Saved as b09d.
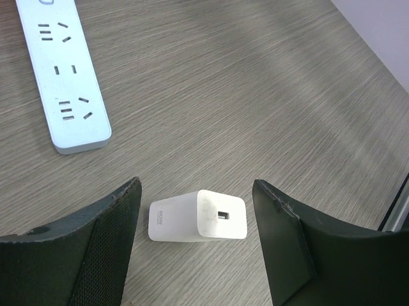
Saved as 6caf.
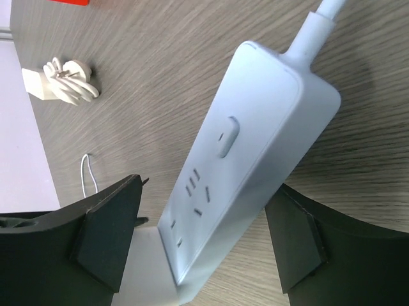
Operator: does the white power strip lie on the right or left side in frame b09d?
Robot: left
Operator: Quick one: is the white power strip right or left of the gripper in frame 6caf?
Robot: right
